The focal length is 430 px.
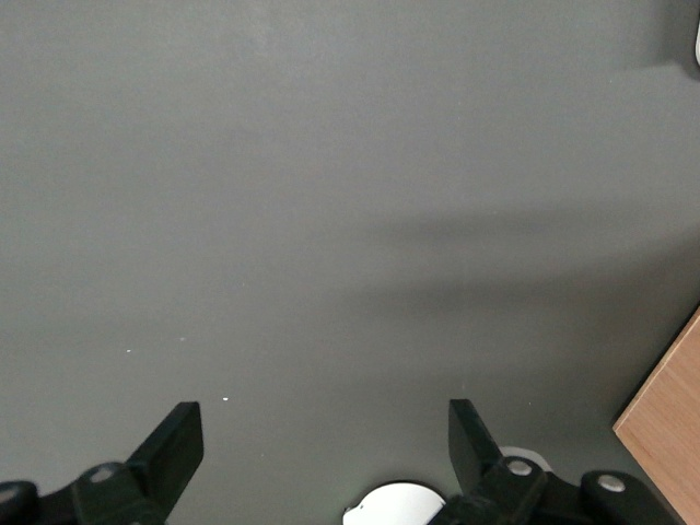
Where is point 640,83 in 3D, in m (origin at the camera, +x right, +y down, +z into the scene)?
(0.302, -0.194, 0.444)

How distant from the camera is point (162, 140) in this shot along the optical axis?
489 millimetres

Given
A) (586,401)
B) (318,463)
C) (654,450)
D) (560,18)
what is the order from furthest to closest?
(318,463) > (586,401) > (654,450) > (560,18)

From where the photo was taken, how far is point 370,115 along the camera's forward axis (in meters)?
0.468

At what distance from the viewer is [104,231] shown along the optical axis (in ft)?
1.742

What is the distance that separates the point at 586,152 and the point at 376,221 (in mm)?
246

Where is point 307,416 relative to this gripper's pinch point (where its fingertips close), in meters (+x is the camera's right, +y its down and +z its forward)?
(-0.054, 0.162, 0.450)

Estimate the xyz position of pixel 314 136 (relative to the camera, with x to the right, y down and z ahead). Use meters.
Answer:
(-0.044, -0.149, 0.479)

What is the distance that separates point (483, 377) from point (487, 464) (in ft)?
1.631

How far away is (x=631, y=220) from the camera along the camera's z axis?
0.493 metres

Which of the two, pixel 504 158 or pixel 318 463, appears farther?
pixel 318 463

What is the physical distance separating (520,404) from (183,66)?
1.965 feet

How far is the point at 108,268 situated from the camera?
549mm

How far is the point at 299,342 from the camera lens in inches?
22.51

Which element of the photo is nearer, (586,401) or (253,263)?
(253,263)

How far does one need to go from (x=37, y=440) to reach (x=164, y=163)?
1.636 feet

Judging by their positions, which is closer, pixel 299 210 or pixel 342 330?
pixel 299 210

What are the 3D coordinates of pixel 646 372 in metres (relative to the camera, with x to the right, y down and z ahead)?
(0.390, 0.139, 0.560)

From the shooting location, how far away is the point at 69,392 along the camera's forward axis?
2.036 ft

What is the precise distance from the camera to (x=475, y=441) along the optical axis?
0.116 m

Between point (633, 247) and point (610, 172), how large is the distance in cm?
9.9

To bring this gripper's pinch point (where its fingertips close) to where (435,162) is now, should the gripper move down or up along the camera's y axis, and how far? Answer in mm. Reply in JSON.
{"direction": "up", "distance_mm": 173}

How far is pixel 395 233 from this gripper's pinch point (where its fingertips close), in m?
0.367

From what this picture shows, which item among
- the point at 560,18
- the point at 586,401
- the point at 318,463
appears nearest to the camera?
the point at 560,18

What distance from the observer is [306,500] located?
0.670m

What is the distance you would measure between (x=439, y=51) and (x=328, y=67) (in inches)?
4.63

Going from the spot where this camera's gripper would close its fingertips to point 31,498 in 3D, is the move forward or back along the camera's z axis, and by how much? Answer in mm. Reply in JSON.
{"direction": "back", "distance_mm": 66}
